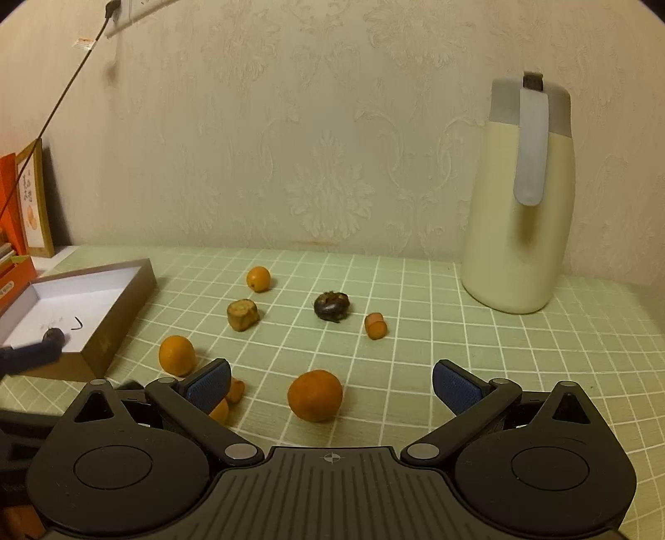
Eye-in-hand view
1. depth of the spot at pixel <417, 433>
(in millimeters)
219 mm
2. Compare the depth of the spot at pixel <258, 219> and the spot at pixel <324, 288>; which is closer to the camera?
the spot at pixel <324, 288>
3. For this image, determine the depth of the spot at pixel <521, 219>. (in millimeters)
270 mm
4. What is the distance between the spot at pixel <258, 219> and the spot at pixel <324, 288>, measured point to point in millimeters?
197 mm
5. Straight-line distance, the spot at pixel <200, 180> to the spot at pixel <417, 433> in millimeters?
508 mm
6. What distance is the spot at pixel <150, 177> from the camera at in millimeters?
511 mm
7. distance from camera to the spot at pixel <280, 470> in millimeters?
52 mm
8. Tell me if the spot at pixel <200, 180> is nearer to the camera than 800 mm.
yes
